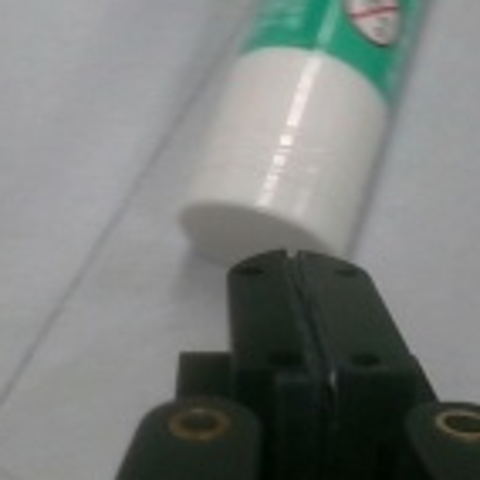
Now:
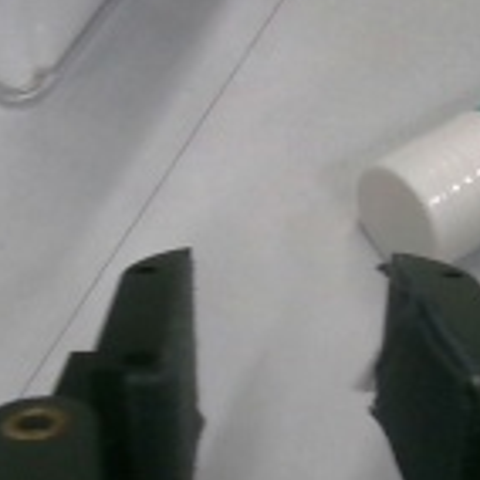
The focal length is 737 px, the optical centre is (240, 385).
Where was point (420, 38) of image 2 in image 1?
out of view
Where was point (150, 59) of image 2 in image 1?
out of view
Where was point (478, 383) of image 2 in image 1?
on the gripper
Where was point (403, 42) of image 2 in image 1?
out of view
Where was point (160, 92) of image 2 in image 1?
out of view
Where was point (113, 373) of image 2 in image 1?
on the gripper
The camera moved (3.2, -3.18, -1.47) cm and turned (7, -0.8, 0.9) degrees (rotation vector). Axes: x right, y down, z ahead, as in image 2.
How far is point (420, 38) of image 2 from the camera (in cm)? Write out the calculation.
Match in image 1: out of view, so can't triangulate
Depth by eye ≈ 18.0 cm
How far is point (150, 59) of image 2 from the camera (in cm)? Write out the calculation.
Match in image 1: out of view, so can't triangulate
Depth by eye ≈ 17.1 cm
